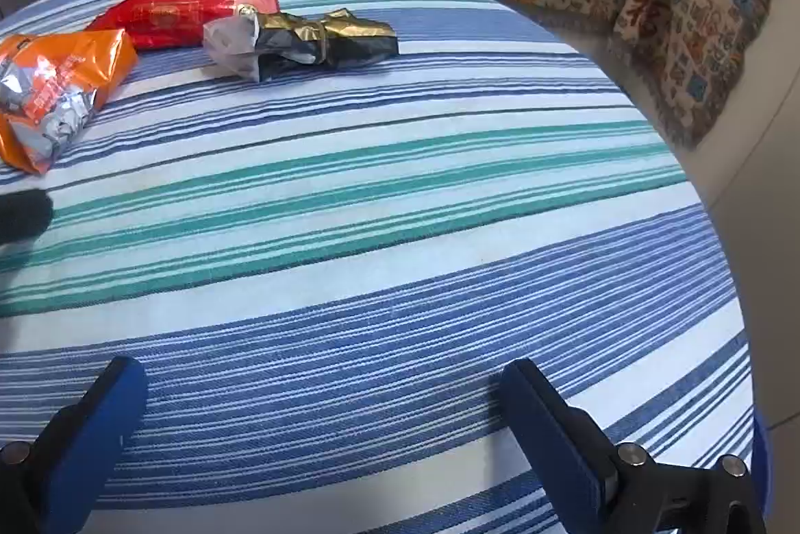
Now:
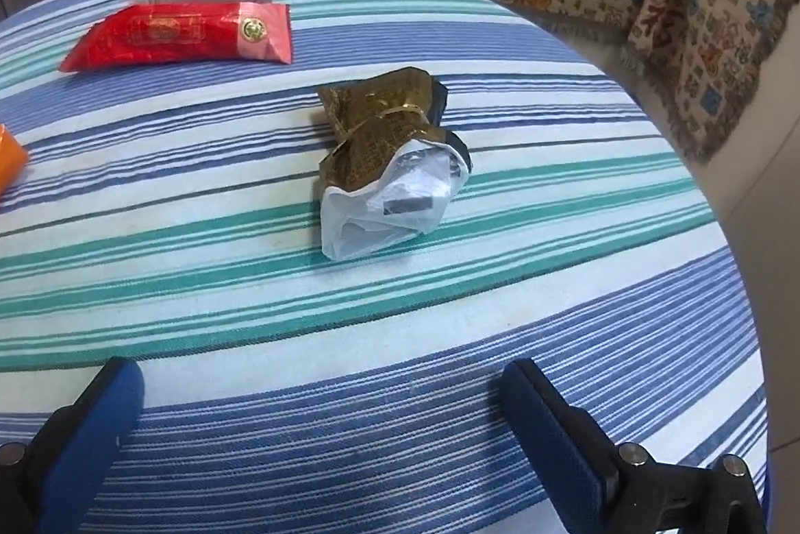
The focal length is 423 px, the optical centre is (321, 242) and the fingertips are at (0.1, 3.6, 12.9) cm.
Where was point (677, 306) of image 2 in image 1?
[648, 252]
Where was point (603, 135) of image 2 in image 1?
[574, 104]
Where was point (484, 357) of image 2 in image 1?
[458, 286]
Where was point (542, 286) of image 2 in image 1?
[512, 228]
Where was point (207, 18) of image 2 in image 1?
[204, 4]
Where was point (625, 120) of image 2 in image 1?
[597, 92]
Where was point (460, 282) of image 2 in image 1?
[435, 223]
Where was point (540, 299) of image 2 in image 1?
[511, 239]
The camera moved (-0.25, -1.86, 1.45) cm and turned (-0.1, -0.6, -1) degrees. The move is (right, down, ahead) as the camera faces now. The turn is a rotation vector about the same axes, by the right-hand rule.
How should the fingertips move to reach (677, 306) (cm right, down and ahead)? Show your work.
In image 1: (648, 252)
Lens distortion: too large to triangulate
Depth ≈ 11.7 cm
Right of the camera ≈ 13.6 cm
Down from the camera ≈ 2.5 cm
From the fingertips = (right, down, depth) - fingertips = (13.6, 2.5, 11.7) - (0.1, 3.6, 12.9) = (13.5, -1.1, -1.2) cm
Would the fingertips close on that exact spot? no
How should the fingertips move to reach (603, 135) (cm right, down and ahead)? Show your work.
In image 1: (574, 104)
Lens distortion: too large to triangulate
Depth ≈ 17.4 cm
Right of the camera ≈ 14.2 cm
Down from the camera ≈ -5.4 cm
From the fingertips = (right, down, depth) - fingertips = (14.2, -5.4, 17.4) - (0.1, 3.6, 12.9) = (14.1, -9.0, 4.5) cm
Would the fingertips close on that exact spot? no
